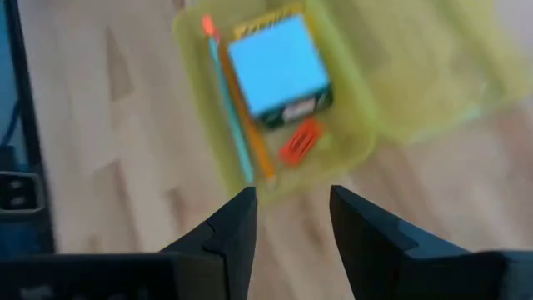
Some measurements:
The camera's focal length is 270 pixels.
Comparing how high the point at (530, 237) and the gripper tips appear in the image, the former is lower.
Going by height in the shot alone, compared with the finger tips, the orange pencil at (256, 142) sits higher.
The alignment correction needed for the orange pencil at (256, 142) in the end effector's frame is 25 mm to the left and 33 mm down.
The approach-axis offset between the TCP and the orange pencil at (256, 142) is 165 mm.
